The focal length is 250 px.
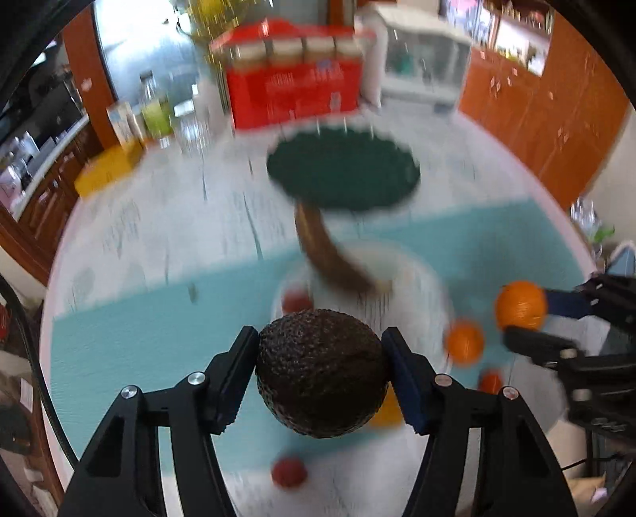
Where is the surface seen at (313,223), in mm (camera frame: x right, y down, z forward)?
(-4, -52, 275)

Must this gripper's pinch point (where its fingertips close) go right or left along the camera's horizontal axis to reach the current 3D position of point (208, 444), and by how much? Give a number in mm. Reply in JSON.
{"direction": "left", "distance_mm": 29}

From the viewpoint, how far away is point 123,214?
1.092 ft

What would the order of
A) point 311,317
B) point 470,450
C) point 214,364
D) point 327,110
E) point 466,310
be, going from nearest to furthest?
point 214,364 < point 311,317 < point 470,450 < point 466,310 < point 327,110

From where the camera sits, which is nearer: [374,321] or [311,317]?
[311,317]

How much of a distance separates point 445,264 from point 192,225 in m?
0.348

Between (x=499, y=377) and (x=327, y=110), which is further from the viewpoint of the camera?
(x=327, y=110)

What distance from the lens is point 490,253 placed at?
0.971 ft

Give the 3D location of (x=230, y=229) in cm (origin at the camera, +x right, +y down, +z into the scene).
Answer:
(-11.5, -5.3, 31.0)

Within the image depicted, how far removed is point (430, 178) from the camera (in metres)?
0.372

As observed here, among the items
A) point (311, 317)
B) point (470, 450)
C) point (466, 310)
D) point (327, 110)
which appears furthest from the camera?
point (327, 110)

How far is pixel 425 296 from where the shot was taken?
26.3 centimetres

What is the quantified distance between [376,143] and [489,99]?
1.959m

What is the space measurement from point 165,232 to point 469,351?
0.413 m

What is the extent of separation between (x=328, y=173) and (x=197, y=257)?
22.8 centimetres

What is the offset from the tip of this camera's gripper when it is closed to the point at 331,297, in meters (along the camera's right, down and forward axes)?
(0.016, -0.004, 0.132)

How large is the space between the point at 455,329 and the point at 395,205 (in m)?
0.196

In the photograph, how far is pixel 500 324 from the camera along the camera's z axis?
118mm

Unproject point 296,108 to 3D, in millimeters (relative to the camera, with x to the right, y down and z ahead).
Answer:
(-42, -333, 428)

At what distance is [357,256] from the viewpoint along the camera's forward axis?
0.289m

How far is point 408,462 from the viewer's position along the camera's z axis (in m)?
0.171

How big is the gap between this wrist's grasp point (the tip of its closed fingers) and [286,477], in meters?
0.142

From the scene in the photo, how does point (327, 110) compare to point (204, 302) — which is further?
point (327, 110)

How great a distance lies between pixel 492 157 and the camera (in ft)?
1.442

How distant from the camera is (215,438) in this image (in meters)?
0.183

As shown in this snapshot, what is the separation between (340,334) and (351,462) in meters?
0.175

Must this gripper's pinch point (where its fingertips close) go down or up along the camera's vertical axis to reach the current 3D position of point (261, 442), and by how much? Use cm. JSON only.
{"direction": "down", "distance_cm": 12.9}
